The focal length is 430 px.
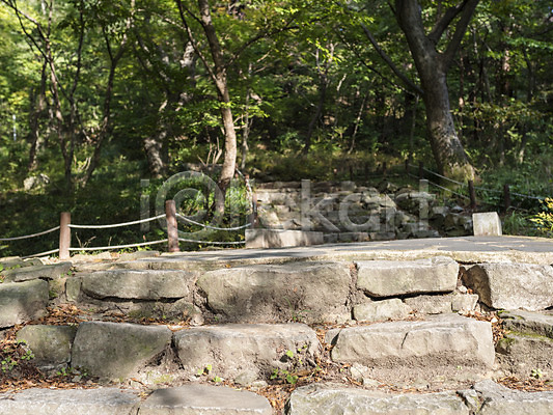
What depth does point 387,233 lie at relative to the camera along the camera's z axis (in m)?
9.44

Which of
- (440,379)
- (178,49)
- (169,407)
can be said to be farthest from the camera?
(178,49)

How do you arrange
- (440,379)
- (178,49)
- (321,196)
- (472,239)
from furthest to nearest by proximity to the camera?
(178,49) → (321,196) → (472,239) → (440,379)

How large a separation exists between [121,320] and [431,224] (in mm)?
8212

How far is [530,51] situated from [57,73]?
17647mm

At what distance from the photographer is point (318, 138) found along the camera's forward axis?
66.4 ft

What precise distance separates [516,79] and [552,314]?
18.0m

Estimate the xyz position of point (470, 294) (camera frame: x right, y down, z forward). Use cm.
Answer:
(146, 65, 316)

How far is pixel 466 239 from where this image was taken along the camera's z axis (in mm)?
5115

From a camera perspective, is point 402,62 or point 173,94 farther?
point 402,62

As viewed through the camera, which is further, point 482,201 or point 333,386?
point 482,201

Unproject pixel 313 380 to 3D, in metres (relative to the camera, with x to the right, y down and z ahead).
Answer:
(0.23, 1.06, 2.59)

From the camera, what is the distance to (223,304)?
10.3ft

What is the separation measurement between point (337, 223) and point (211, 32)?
5.15 metres

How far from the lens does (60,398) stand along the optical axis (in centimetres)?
233

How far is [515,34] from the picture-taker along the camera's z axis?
46.0 ft

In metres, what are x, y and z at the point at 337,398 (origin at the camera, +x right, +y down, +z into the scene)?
(0.33, 1.04, 2.31)

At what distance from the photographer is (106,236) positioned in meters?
11.1

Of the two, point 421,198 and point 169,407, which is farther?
point 421,198

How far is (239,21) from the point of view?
11.8m

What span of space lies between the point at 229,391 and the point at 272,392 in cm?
25

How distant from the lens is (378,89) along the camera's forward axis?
1955cm

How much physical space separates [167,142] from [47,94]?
24.7 ft
